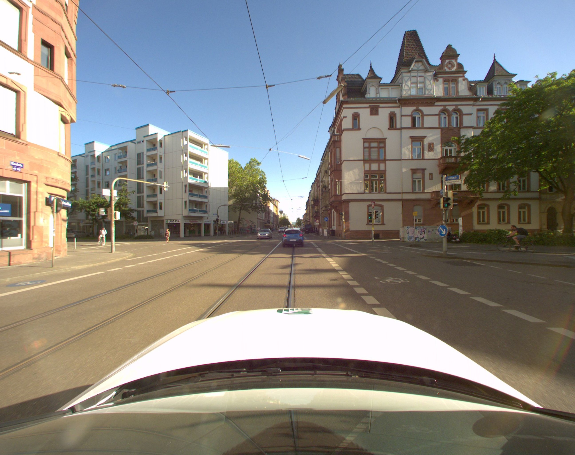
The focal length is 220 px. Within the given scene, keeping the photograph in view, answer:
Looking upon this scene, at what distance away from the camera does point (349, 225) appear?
26388 mm

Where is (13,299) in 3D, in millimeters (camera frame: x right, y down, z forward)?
(-6276, 1631, 4856)

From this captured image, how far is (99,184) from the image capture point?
47.8 metres

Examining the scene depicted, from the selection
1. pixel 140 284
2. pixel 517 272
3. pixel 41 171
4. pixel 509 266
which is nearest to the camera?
pixel 140 284

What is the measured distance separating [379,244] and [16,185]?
23025 millimetres

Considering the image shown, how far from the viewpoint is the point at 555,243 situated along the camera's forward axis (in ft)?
53.9

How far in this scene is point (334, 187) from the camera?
28163mm

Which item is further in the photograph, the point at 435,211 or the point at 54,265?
the point at 435,211

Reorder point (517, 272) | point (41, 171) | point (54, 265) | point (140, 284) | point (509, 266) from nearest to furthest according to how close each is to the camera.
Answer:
point (140, 284), point (517, 272), point (509, 266), point (54, 265), point (41, 171)

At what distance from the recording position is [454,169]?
85.9 feet

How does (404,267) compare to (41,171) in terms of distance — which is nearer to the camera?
(404,267)

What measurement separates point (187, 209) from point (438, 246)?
3575 centimetres

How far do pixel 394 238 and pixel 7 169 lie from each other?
98.2ft

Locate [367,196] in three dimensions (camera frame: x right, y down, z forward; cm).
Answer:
(928, -365, 2647)

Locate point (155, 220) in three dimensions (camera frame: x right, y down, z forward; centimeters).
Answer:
(-2522, -96, 4001)

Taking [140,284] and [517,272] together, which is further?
[517,272]

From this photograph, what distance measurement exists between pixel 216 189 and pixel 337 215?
2666 cm

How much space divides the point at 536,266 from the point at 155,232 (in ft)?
155

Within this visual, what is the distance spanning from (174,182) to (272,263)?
35651 millimetres

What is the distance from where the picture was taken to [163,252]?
14415mm

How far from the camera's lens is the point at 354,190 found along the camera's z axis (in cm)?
2651

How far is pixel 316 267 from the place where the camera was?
8.02 metres

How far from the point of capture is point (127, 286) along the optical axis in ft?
19.0
